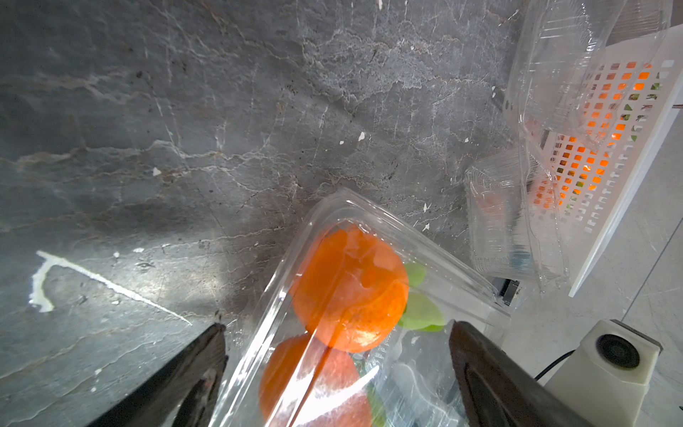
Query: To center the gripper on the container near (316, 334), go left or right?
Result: For the container near (316, 334), it's left.
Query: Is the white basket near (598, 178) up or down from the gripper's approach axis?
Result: Go down.
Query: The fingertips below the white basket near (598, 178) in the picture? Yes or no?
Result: Yes.
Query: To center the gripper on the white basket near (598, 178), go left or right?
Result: For the white basket near (598, 178), it's right.
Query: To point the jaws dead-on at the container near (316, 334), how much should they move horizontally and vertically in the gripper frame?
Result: Move 0.013 meters left and 0.030 meters down.
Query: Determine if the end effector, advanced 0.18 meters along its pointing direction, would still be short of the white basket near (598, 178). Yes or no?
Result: Yes.
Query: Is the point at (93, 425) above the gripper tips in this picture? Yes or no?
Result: No.
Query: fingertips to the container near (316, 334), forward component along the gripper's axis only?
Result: That'd be 0.024 meters.
